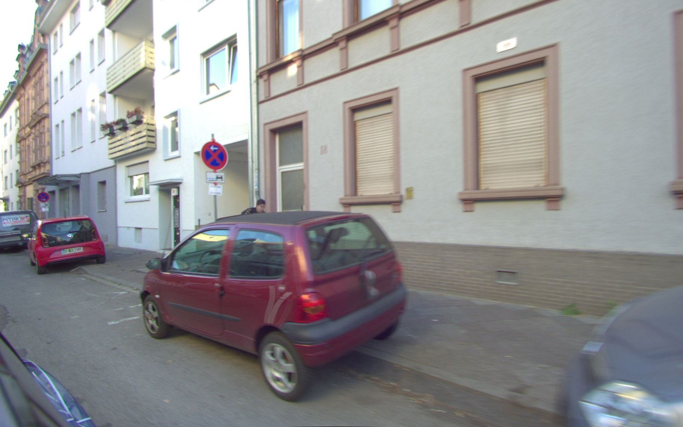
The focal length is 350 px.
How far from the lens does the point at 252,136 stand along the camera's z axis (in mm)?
9175

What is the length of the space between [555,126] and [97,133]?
19171mm

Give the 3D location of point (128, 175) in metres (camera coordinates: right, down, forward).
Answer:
(-8.79, -1.51, 15.04)

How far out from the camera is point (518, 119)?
5201mm

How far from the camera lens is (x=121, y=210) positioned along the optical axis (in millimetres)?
15324

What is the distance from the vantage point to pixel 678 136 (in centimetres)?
399

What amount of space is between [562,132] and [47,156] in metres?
28.8

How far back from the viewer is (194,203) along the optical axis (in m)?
11.2

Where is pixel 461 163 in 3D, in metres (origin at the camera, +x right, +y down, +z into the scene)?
(1.98, -0.76, 5.62)

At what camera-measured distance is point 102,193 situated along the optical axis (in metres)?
17.2

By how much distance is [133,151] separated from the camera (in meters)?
13.7

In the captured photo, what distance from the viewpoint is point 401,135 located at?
6.27m

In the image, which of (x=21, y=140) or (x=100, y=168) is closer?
(x=100, y=168)

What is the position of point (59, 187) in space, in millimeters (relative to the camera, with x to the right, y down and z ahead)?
(-16004, -1403, 20540)

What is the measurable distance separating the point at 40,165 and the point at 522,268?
30357mm

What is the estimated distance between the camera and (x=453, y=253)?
18.3ft

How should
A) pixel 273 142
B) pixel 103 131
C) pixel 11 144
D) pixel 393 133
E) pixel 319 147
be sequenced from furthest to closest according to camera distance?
pixel 11 144
pixel 103 131
pixel 273 142
pixel 319 147
pixel 393 133

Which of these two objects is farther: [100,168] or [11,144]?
[11,144]

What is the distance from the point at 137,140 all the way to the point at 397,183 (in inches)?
515

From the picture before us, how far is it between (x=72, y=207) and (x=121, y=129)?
25.3ft

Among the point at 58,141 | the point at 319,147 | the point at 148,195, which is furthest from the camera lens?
the point at 58,141

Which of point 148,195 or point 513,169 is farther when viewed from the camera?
point 148,195

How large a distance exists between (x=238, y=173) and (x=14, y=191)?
34.4 metres
